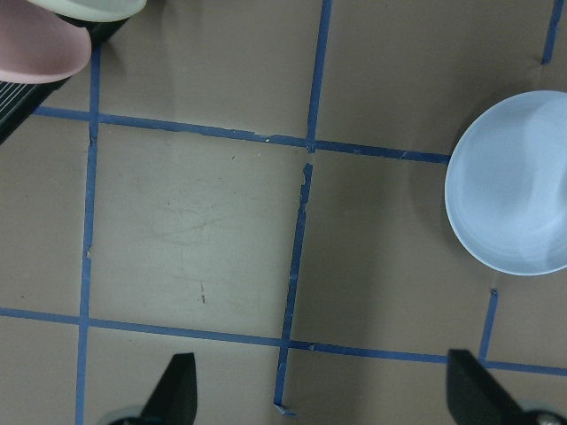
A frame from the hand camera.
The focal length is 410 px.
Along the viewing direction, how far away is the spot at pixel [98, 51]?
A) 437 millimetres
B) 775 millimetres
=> A
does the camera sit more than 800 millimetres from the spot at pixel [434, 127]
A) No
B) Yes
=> A
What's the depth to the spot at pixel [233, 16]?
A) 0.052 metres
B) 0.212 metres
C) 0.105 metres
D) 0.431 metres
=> D
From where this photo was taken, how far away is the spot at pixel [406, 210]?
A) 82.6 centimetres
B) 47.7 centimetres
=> B
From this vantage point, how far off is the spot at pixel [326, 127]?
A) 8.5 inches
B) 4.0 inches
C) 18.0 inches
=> C
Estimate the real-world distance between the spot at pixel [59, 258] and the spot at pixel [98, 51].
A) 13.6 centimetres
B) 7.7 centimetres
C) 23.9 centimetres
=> C
